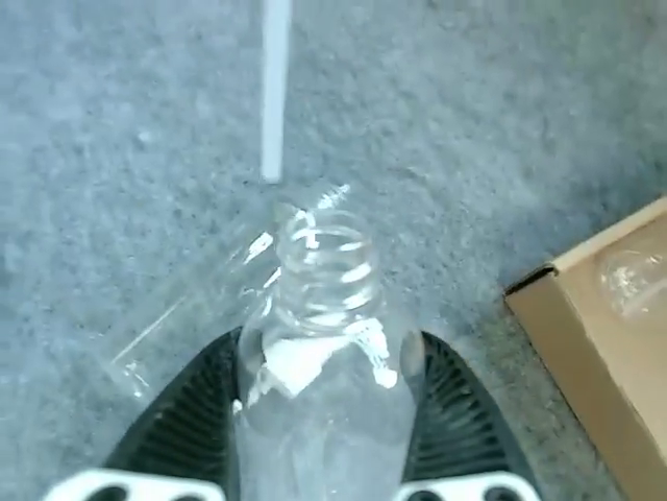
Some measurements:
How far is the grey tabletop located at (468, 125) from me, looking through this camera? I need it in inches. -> That's 9.8 inches.
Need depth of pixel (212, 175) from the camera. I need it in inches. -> Maybe 8.5 inches.
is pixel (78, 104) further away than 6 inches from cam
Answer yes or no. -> yes
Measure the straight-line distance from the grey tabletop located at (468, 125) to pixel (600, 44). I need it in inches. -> That's roughly 4.5 inches.
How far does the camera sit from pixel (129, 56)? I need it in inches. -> I'd say 9.1 inches.
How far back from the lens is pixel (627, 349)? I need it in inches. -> About 8.6 inches.
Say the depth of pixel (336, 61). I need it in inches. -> 9.9 inches or so.
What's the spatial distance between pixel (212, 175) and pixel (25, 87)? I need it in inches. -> The distance is about 3.8 inches.
